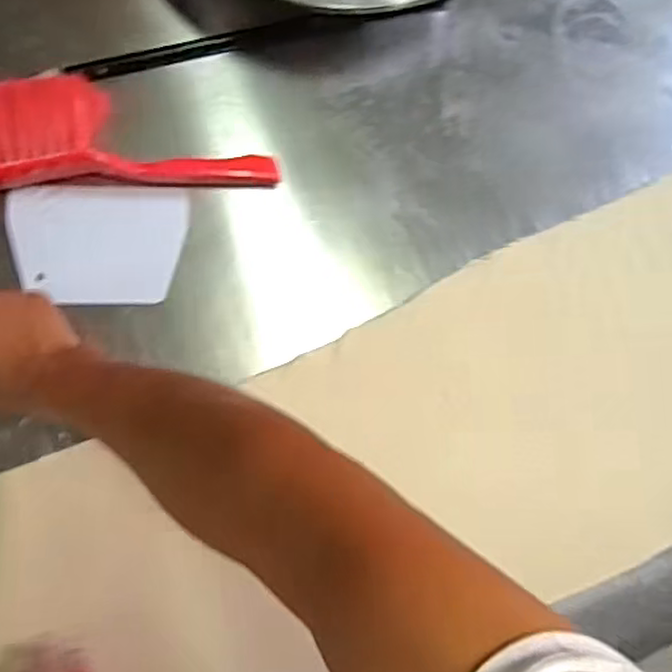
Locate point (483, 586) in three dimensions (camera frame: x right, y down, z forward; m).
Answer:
(0.054, 0.095, 0.261)

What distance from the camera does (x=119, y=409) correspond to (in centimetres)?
39.4

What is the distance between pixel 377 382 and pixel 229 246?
0.176m

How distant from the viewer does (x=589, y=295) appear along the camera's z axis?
2.108ft

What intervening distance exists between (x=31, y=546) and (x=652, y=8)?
2.490ft

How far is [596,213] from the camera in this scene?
64.8 cm

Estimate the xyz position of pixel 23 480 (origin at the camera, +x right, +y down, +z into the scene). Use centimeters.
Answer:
(-25.7, 11.7, 53.5)

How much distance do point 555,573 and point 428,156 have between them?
39.0cm

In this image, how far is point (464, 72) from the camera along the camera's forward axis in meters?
0.652

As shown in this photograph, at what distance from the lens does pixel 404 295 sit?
2.021ft

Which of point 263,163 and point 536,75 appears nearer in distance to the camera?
point 263,163

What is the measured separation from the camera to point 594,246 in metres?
0.647

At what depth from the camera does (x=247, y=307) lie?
0.582m

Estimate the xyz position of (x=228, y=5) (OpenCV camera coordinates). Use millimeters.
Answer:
(-108, -324, 653)

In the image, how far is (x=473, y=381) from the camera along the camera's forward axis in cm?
61.0

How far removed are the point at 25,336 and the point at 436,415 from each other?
343mm

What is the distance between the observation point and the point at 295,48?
0.628 meters

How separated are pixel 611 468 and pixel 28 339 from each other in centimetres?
51.7

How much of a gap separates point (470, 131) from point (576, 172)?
107 mm
